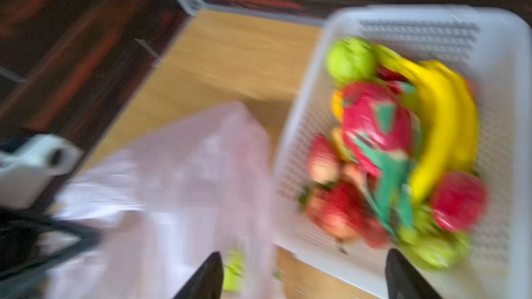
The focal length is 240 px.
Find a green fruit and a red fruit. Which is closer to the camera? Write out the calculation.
Green fruit: at (352, 61), depth ≈ 32.3 cm
Red fruit: at (460, 195), depth ≈ 25.2 cm
Depths: 25.2 < 32.3
Answer: red fruit
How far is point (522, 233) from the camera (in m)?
0.214
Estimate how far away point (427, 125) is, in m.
0.309
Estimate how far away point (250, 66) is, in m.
0.552
